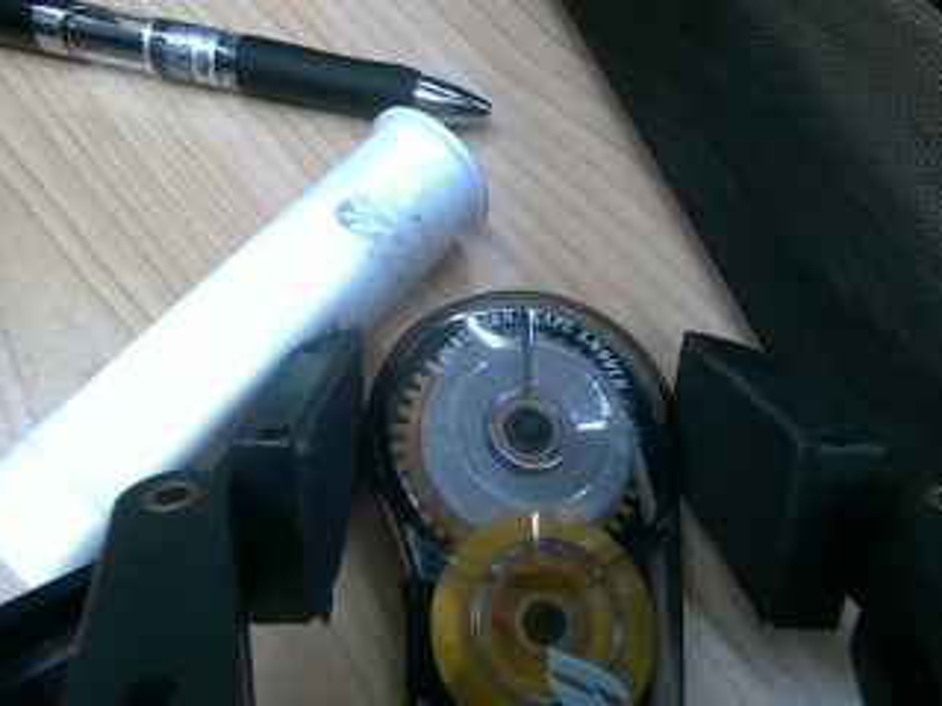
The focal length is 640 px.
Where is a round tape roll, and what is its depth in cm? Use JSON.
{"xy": [540, 610], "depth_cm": 7.4}
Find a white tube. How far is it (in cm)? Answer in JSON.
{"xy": [354, 242], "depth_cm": 10.0}
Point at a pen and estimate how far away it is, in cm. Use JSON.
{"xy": [260, 66], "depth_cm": 13.4}
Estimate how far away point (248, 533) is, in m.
0.07
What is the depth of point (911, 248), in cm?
7.7
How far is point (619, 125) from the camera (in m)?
0.15
